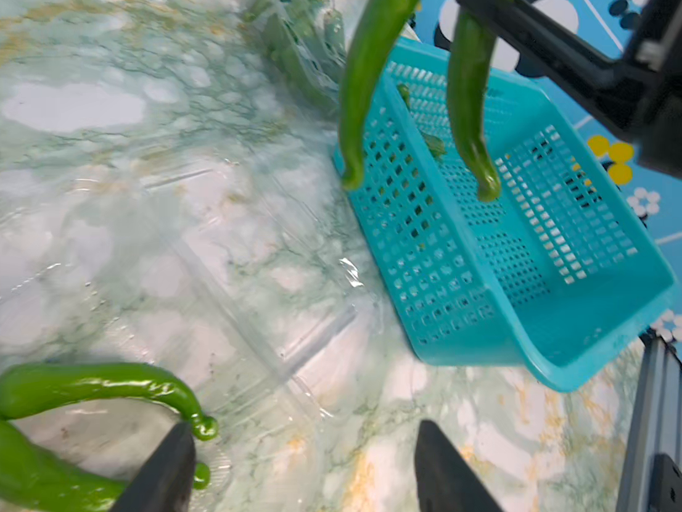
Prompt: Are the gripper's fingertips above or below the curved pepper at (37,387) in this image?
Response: below

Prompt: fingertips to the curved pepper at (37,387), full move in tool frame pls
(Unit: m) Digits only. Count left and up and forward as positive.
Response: (0.110, -0.054, 0.062)

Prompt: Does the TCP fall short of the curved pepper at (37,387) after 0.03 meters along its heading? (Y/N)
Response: Y

